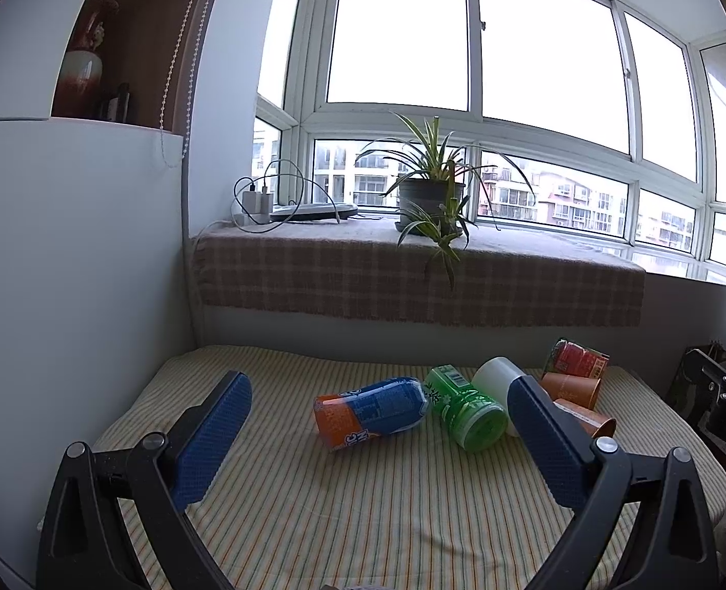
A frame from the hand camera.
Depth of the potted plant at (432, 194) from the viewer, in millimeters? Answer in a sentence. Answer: From where the picture was taken, the potted plant at (432, 194) is about 604 mm away.
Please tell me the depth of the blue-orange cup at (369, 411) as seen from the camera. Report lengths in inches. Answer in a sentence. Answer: Measured from the camera, the blue-orange cup at (369, 411) is 12.8 in away.
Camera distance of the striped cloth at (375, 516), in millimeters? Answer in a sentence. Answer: The camera is separated from the striped cloth at (375, 516) by 242 mm.
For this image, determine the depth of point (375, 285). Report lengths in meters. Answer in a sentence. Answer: From the viewpoint of this photo, point (375, 285) is 0.531 m away.
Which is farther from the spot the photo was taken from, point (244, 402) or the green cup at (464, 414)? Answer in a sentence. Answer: Measured from the camera, the farther of point (244, 402) and the green cup at (464, 414) is the green cup at (464, 414).
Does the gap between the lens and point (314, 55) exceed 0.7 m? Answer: yes
